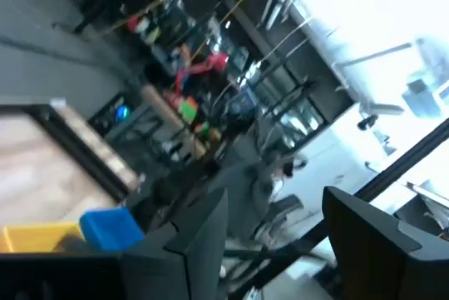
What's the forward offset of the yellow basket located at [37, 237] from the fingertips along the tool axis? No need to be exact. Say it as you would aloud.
nine inches
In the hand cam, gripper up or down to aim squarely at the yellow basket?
down
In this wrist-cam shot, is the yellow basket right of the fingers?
no
